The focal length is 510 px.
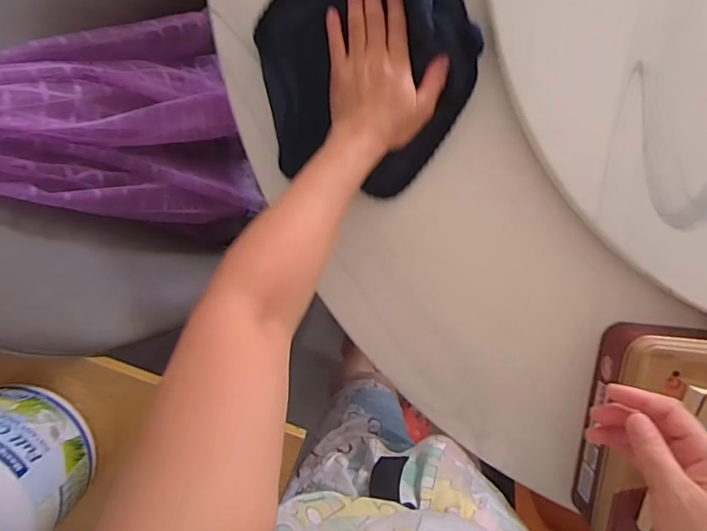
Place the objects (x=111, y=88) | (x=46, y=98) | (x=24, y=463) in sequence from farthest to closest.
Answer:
(x=111, y=88) → (x=46, y=98) → (x=24, y=463)

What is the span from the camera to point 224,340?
1.039 ft

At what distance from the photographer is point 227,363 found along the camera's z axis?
0.301 meters

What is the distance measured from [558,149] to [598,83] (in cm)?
6.6

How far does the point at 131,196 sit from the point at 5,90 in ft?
0.499

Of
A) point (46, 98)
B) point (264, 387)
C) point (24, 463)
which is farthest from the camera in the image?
point (46, 98)

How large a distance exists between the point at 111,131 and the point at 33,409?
0.274m

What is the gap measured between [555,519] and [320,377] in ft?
1.570

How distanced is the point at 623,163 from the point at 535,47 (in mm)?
134

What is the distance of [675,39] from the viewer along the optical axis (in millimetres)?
453

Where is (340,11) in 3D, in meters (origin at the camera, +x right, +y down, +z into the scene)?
(-0.012, -0.240, 0.470)

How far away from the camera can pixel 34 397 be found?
18.24 inches

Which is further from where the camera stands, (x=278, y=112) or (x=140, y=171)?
(x=140, y=171)

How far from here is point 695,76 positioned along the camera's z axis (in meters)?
0.460

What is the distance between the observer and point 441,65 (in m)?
0.473

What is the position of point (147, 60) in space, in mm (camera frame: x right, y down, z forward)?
(-253, -251, 601)

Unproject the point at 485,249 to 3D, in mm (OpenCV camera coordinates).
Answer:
(135, -17, 524)

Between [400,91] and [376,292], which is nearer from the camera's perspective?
[400,91]

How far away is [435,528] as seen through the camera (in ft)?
0.997

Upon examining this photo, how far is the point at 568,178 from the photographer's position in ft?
1.563

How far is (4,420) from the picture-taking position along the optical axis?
420 millimetres

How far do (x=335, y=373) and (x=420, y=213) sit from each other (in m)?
0.629

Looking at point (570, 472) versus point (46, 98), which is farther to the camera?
point (570, 472)
